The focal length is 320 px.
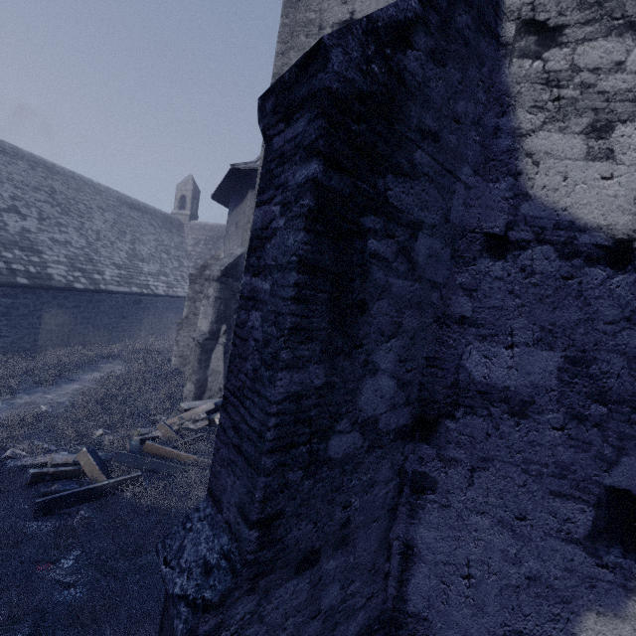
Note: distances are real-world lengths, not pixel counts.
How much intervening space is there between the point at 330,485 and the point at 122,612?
3.29 metres

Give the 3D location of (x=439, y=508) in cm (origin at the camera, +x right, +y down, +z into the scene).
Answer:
(94, 147, 246)

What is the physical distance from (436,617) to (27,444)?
721 centimetres

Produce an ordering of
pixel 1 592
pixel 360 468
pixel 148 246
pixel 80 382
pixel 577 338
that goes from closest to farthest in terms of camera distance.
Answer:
pixel 360 468 < pixel 577 338 < pixel 1 592 < pixel 80 382 < pixel 148 246

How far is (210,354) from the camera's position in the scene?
923cm

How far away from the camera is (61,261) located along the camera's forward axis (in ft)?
42.8

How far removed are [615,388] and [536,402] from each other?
51 cm

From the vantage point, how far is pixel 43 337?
12.0 m

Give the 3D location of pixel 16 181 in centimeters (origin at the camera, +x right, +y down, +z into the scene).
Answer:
(-1348, -611, 1421)

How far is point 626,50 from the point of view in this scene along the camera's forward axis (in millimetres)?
2164

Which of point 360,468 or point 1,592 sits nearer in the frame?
point 360,468

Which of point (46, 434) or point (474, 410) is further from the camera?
point (46, 434)

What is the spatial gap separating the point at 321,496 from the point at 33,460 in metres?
6.13

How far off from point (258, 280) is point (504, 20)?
104 inches

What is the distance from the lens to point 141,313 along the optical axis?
16672 millimetres

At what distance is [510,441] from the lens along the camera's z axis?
2.35 metres

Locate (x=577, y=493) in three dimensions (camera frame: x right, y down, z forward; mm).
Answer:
(1845, 1245, 2258)

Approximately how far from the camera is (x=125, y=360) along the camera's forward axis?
1323cm

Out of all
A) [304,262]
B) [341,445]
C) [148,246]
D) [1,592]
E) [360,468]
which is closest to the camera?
[304,262]

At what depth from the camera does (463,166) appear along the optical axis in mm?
2268

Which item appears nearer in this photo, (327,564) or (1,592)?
(327,564)

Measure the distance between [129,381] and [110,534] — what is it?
20.7ft

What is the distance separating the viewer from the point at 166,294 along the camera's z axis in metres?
18.0
